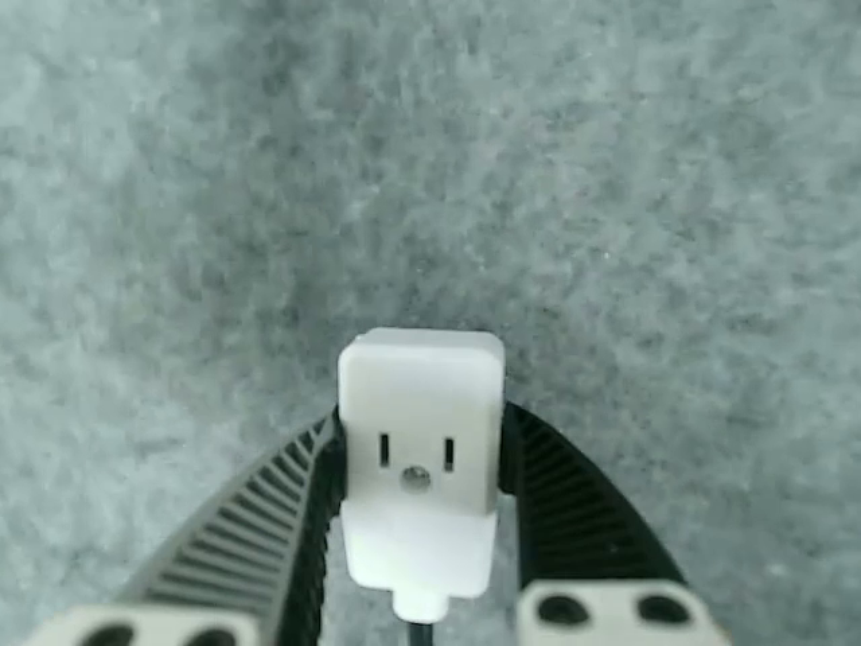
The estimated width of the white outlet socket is 3.0 cm.
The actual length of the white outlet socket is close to 6.0 cm.
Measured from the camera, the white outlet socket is 11.2 cm away.
